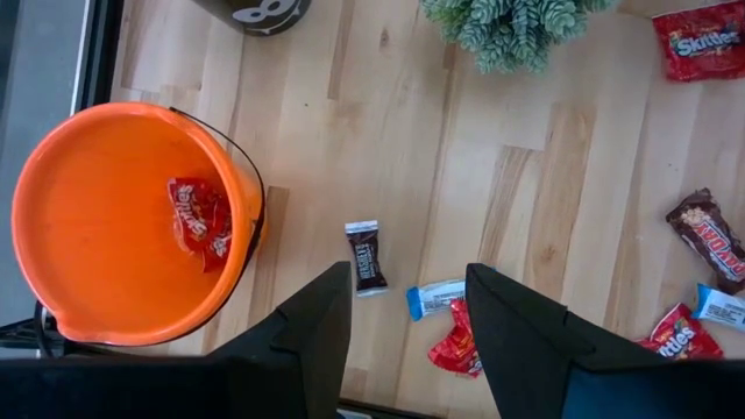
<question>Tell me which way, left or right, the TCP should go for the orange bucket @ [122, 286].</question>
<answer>left</answer>
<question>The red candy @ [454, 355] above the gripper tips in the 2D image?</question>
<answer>no</answer>
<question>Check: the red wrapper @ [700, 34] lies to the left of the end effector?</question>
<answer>no</answer>
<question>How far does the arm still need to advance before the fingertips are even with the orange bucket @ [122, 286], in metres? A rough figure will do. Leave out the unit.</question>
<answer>0.17</answer>
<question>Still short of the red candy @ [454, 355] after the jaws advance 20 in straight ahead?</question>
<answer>no</answer>
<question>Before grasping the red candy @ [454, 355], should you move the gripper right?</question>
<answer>yes</answer>
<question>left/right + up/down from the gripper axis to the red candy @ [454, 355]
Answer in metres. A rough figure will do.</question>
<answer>0.06 right, 0.19 down</answer>
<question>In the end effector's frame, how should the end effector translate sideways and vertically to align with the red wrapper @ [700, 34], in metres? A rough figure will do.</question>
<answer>0.29 right, 0.09 up</answer>
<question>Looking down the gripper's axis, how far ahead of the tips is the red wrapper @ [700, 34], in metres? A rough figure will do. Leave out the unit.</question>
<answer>0.29</answer>
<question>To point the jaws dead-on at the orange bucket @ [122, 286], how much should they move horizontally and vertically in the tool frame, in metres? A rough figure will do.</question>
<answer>0.22 left, 0.10 down</answer>
